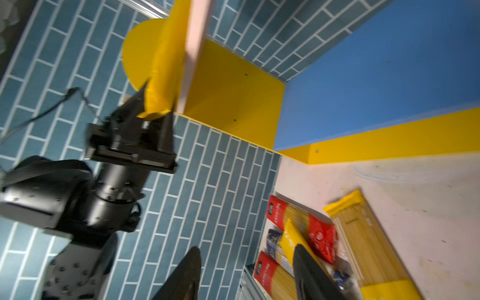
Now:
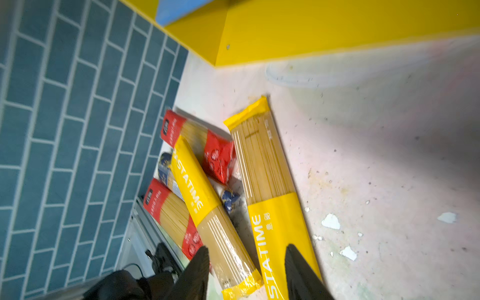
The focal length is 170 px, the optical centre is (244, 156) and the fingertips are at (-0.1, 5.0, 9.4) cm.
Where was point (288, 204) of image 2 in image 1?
[405, 291]
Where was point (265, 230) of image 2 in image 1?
out of view
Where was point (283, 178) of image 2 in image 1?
[393, 264]
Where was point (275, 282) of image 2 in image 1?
out of view
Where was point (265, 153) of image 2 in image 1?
[368, 238]
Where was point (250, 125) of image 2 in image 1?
[349, 213]
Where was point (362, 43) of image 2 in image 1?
[442, 153]
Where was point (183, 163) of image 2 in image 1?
[294, 242]
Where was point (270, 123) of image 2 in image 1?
[367, 212]
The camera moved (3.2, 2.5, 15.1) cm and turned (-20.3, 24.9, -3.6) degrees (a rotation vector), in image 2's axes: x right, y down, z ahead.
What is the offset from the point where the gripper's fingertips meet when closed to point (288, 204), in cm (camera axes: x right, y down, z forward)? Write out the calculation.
Match in image 1: (405, 291)
Lens distortion: small
With the camera's turn undone = (405, 291) rotated by (20.3, -24.9, 3.6) degrees = (284, 199)
Parallax in y = 199 - 204 = -5 px, too small to triangulate
Depth by eye ≈ 23.9 cm
Right of the camera ≈ 6.3 cm
Down from the camera ≈ 6.3 cm
From the fingertips = (right, down, depth) - fingertips = (6.3, 6.3, 23.9) - (-0.1, 5.0, 9.4) = (6.4, 1.3, 14.5) cm
Is that point where the fingertips would close? no
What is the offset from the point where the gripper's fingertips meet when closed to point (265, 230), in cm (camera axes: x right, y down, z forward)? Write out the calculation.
Match in image 1: out of view, so can't triangulate
Depth by eye ≈ 24.3 cm
Right of the camera ≈ 3.1 cm
Down from the camera ≈ 9.9 cm
From the fingertips = (right, down, depth) - fingertips = (3.1, 9.9, 24.3) - (-0.1, 5.0, 9.4) = (3.2, 4.9, 14.9) cm
Is that point where the fingertips would close? no
